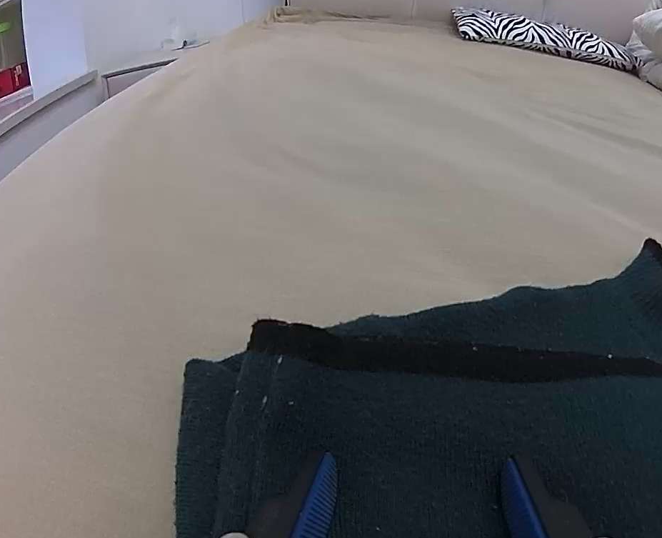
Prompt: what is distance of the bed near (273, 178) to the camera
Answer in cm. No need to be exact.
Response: About 28 cm from the camera.

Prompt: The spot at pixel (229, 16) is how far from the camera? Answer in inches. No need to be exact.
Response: It's roughly 62 in from the lens.

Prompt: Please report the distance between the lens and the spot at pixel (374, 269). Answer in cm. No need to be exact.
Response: About 20 cm.

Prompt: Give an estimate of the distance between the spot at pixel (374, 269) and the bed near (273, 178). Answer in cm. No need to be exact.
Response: I get 12 cm.

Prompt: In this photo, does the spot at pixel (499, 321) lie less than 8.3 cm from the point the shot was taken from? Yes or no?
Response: No

